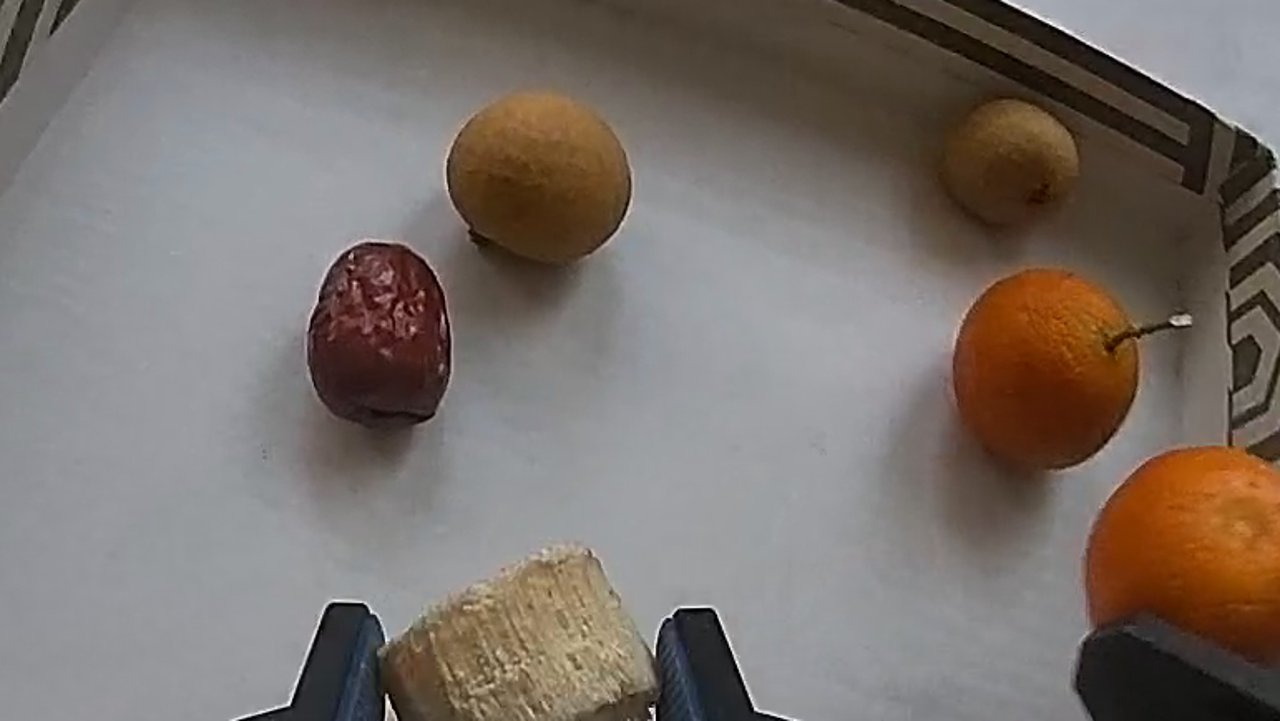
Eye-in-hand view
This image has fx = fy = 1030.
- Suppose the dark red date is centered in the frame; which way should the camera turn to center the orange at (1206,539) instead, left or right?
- Right.
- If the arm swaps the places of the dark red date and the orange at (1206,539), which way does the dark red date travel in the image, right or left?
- Right.
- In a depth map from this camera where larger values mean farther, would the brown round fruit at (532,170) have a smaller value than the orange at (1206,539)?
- No.
